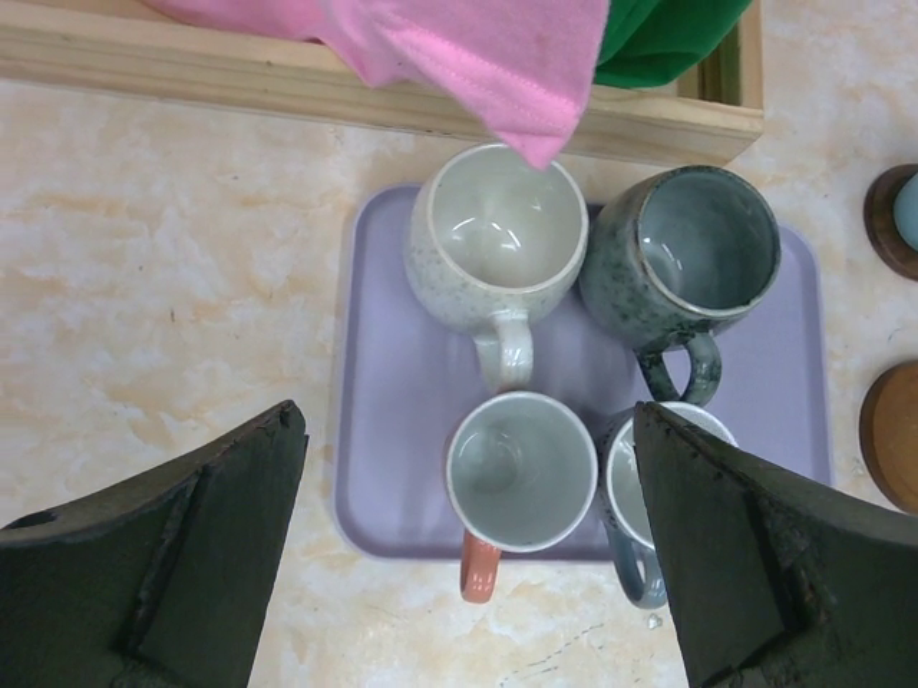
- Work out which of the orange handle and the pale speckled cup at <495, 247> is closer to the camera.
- The orange handle.
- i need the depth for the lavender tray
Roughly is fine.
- 13 in.
